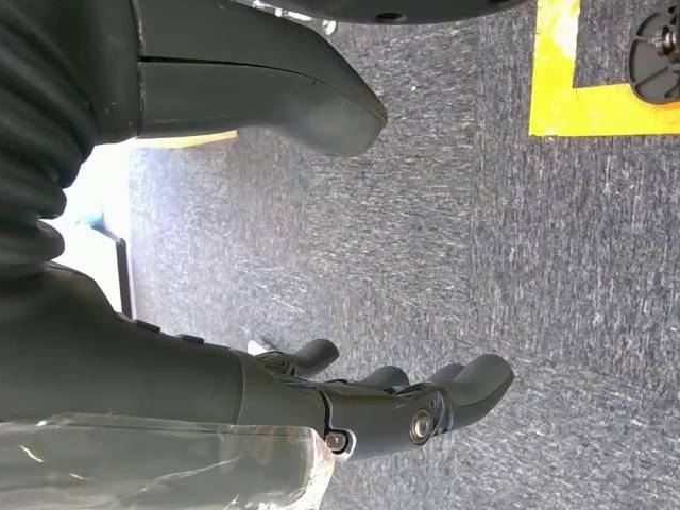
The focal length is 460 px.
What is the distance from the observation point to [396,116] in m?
0.875

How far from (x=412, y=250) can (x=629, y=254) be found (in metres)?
0.401

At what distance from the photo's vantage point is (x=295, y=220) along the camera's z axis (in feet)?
4.032

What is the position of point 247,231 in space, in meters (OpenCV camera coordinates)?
(-0.291, -0.076, 1.495)

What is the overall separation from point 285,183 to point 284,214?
85 millimetres

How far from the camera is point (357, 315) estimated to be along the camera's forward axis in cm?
105.3

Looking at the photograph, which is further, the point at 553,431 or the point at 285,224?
the point at 285,224

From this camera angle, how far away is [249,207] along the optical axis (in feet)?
4.782

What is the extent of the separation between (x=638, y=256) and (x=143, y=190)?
2.411m

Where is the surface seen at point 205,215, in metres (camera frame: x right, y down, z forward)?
(-0.499, -0.149, 1.775)

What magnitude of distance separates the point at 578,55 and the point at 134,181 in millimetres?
2509

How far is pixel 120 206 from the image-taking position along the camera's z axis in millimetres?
2974

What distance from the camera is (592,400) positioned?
0.608 metres

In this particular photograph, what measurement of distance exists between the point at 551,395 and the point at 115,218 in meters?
3.123

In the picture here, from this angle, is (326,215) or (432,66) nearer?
(432,66)

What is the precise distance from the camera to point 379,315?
98.5 cm

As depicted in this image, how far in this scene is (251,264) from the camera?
1.491 meters

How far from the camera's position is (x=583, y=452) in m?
0.625

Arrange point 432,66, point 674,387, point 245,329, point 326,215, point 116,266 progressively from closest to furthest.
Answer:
point 674,387 → point 432,66 → point 326,215 → point 245,329 → point 116,266

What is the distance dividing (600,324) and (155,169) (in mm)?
2117

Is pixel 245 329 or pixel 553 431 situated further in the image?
pixel 245 329

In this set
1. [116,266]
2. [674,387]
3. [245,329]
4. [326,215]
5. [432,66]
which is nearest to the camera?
[674,387]

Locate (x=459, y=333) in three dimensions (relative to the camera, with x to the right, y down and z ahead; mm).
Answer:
(215, 140, 802)
